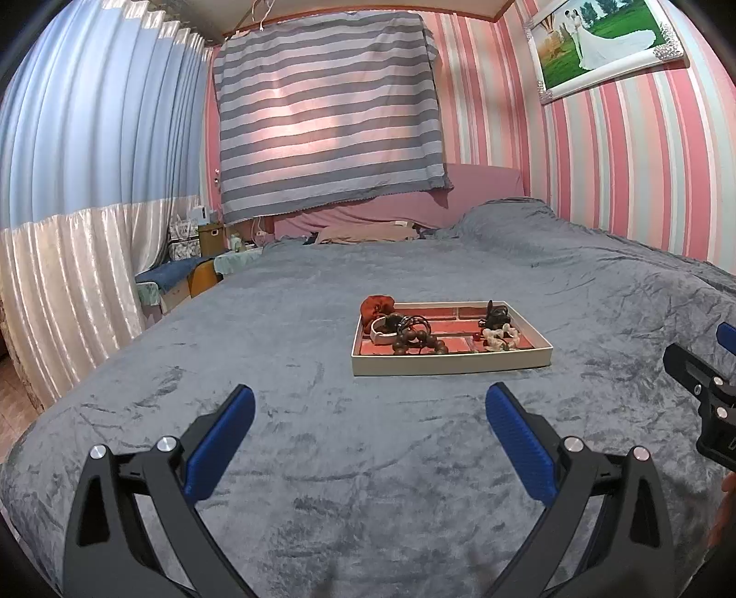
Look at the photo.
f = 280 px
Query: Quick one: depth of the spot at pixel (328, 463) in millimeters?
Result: 264 mm
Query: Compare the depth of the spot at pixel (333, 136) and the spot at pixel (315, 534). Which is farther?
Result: The spot at pixel (333, 136)
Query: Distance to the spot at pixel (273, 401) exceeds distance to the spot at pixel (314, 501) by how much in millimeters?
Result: 147 mm
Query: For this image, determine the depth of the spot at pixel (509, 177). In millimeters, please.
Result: 1925 mm
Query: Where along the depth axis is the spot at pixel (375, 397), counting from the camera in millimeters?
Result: 371 mm
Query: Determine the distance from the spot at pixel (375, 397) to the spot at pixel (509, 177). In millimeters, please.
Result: 2227 mm
